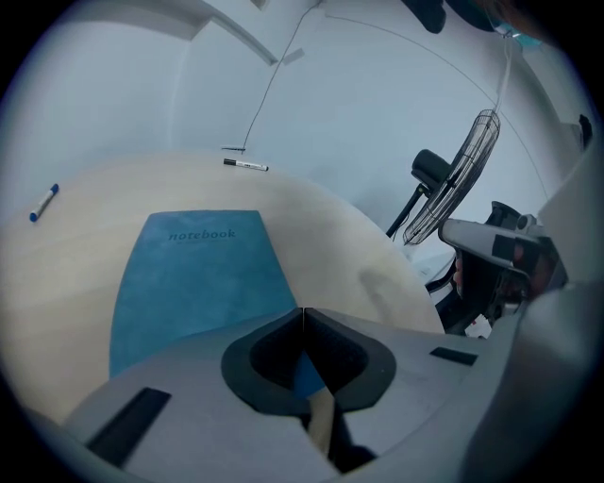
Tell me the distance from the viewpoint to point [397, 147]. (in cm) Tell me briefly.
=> Point [397, 147] appears at a camera distance of 93.4 centimetres.
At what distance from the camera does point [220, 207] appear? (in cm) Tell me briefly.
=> In camera coordinates, point [220, 207] has a depth of 20.7 centimetres.
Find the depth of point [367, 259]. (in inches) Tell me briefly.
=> The range from the camera to point [367, 259] is 9.9 inches.
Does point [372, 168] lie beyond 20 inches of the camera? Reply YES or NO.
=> YES
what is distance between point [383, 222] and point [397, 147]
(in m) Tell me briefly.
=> The Euclidean distance from point [383, 222] to point [397, 147] measures 0.699 metres.
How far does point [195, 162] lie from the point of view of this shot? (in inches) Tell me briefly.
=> The depth of point [195, 162] is 13.4 inches.
